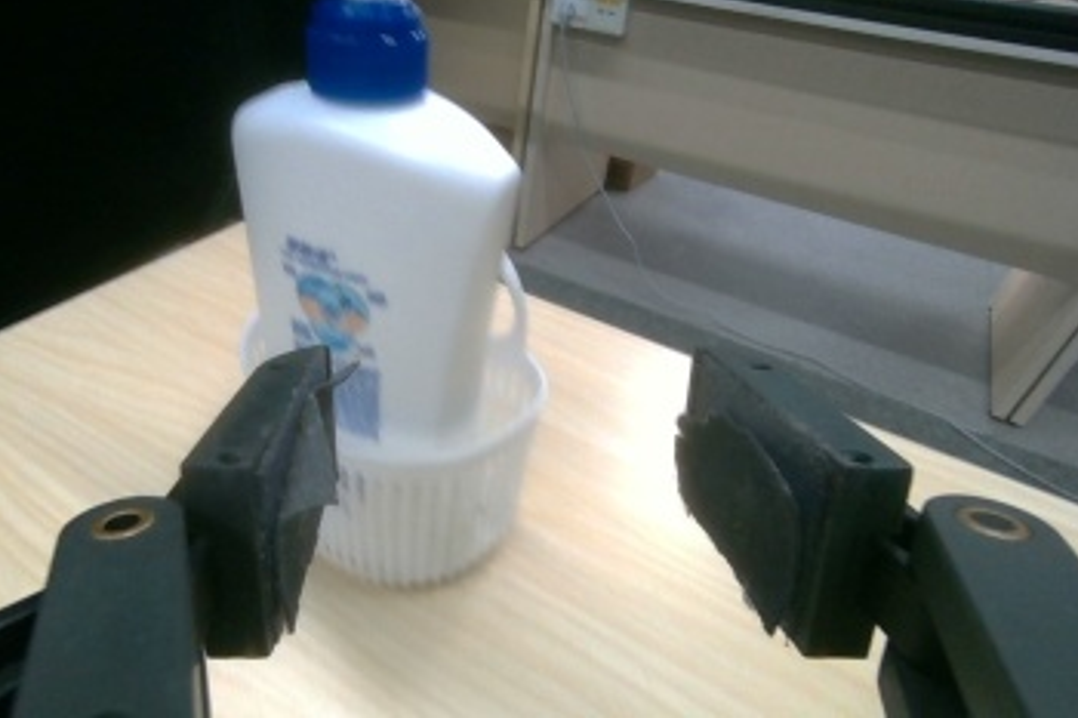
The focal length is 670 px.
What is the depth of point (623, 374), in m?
0.437
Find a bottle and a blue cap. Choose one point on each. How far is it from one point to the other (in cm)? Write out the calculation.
Bottle: at (380, 177), depth ~ 19.5 cm
Blue cap: at (364, 29), depth ~ 18.6 cm
Offset across the image ~ 3.9 cm
Depth offset = 19.5 - 18.6 = 0.9 cm
Total distance = sqrt(offset across the image**2 + depth offset**2) = sqrt(3.9**2 + 0.9**2) = 4.0 cm
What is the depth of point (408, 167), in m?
0.192
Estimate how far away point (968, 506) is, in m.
0.065
